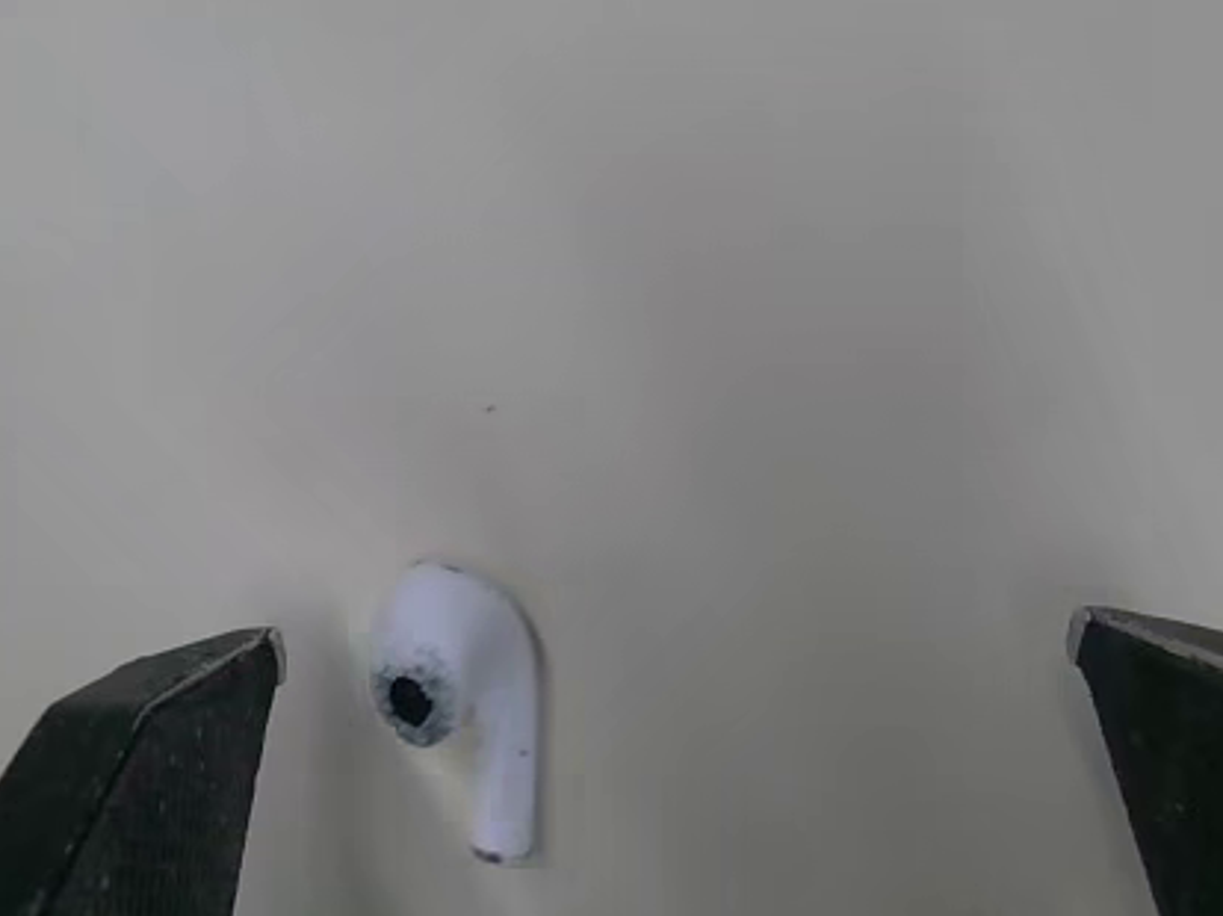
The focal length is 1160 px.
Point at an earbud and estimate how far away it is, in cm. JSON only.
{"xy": [456, 654], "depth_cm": 11.7}
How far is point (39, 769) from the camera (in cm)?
6.9
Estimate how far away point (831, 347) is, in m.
0.12
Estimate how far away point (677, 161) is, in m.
0.12
